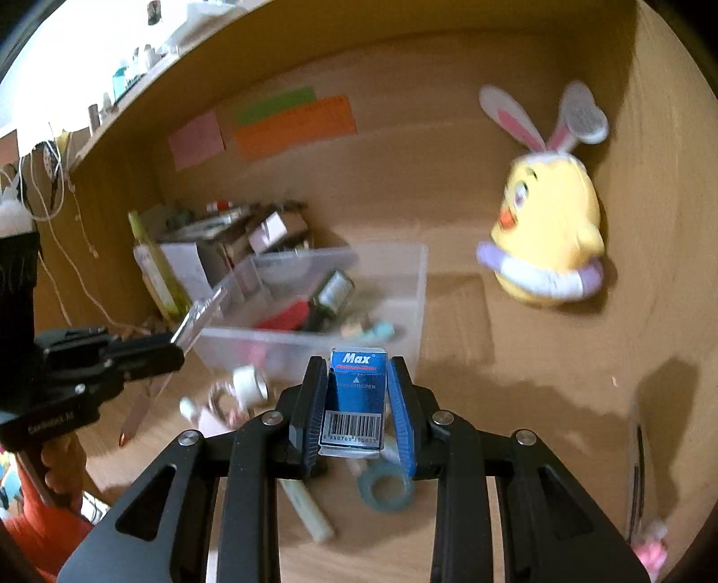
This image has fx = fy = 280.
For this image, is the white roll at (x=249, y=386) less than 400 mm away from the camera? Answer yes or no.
yes
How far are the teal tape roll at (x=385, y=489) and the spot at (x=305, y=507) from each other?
It comes to 61 mm.
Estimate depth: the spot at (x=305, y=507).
158 mm, roughly.
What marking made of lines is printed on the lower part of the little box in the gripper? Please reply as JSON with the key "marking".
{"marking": "barcode"}
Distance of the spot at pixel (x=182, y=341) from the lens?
Approximately 144 mm.
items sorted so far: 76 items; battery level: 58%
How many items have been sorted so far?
76 items
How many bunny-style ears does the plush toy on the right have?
Two ears
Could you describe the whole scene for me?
A black gripper holds a small box in front of a wooden compartment that has a clear plastic bin with assorted items in it. Colored paper notes and a plush toy are on the walls, and loose objects lie around the bin. On the left, part of another black gripper and a person's hand can be seen.
